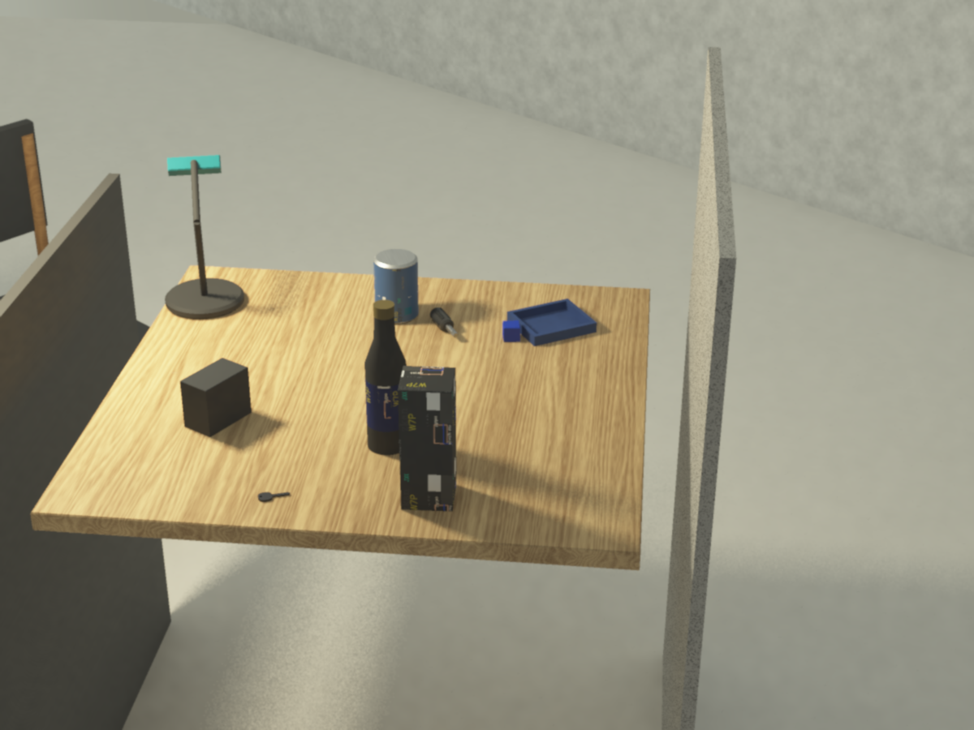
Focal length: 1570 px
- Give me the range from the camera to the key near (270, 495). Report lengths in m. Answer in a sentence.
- Looking through the camera, the key near (270, 495) is about 2.19 m away.
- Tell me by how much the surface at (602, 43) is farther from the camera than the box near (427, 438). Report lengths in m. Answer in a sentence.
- Compared with the box near (427, 438), the surface at (602, 43) is farther from the lens by 3.49 m.
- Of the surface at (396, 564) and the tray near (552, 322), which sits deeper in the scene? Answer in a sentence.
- Depth comparison of the surface at (396, 564) and the tray near (552, 322): the farther is the surface at (396, 564).
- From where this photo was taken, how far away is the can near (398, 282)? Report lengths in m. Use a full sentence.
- The distance from the camera to the can near (398, 282) comes out to 2.61 m.
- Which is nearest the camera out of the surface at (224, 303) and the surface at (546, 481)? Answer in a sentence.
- The nearer to the camera, of the surface at (224, 303) and the surface at (546, 481), is the surface at (546, 481).
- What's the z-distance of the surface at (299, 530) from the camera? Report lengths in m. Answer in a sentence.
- In camera coordinates, the surface at (299, 530) has a depth of 2.12 m.
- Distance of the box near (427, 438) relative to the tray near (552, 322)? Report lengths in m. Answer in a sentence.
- The tray near (552, 322) and the box near (427, 438) sit about 0.61 m from each other.
